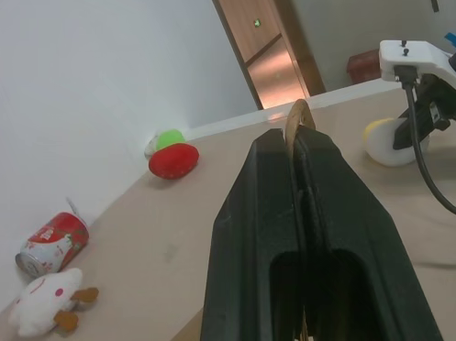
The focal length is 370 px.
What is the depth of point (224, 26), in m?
1.258
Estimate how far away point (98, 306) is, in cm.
42.3
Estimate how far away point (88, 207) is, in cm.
65.6
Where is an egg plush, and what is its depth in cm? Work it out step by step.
Position in the image: (44, 306)
Opposite edges: (10, 315), (97, 293)
Apparent size = sqrt((97 - 10)^2 + (315 - 293)^2) = 90 px
Physical size ≈ 9.8 cm
Depth = focal length * physical size / apparent size = 370 * 9.8 / 90 = 40.3 cm
